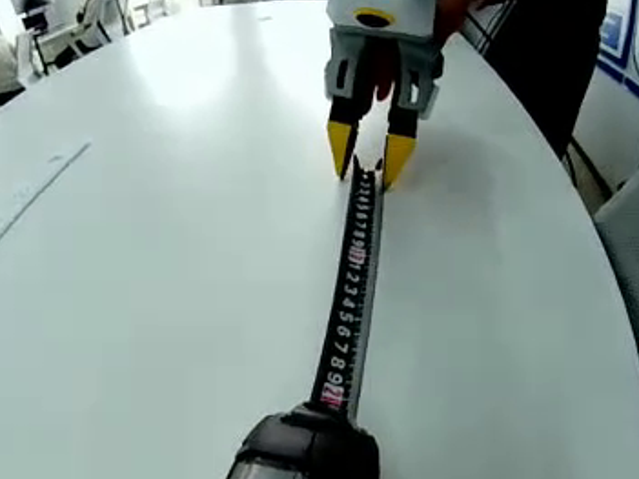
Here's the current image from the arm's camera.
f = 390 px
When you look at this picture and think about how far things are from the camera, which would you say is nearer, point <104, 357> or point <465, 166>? Point <104, 357>
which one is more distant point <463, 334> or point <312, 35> Point <312, 35>
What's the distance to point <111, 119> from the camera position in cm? About 48.7 centimetres
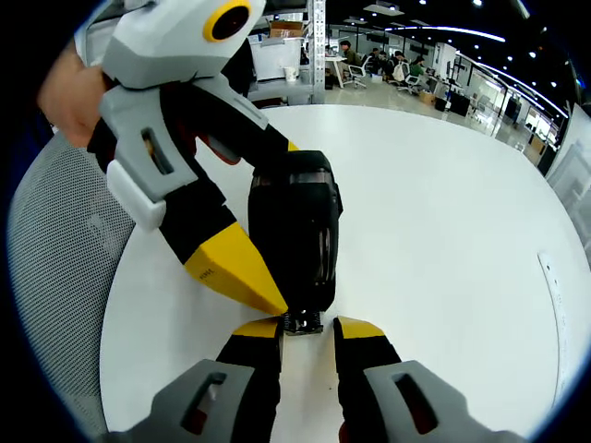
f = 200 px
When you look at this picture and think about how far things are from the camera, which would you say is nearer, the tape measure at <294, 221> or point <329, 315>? The tape measure at <294, 221>
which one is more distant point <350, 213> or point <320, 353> Point <350, 213>
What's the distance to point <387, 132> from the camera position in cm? About 29.8 centimetres
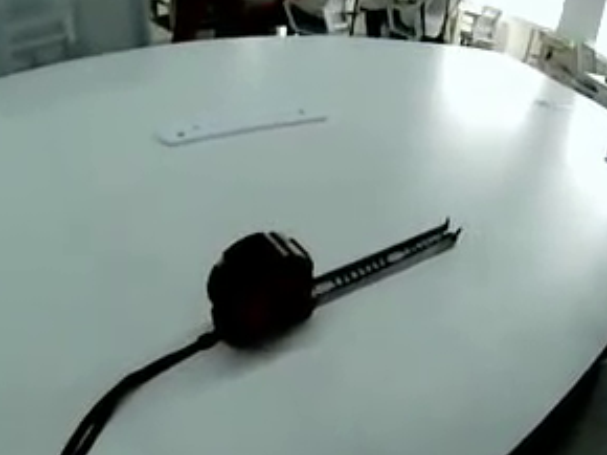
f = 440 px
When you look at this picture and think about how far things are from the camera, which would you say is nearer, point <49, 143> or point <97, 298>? Point <97, 298>
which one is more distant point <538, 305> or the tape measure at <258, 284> Point <538, 305>
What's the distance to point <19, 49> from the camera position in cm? About 94.8 centimetres
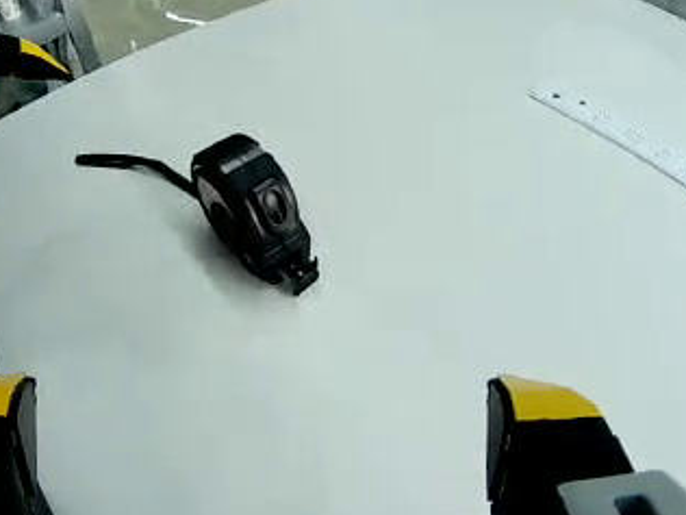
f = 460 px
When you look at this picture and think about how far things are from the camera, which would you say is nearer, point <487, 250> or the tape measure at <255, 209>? The tape measure at <255, 209>
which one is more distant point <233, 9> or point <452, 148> Point <233, 9>
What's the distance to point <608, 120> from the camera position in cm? About 44.8 centimetres
